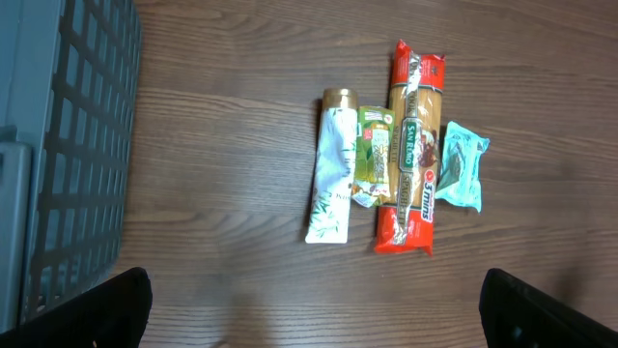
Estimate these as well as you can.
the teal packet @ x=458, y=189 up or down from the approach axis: down
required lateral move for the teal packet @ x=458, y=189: right
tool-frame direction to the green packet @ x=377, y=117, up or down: down
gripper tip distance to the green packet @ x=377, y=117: 37.1 cm
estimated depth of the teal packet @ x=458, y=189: 46.7 cm
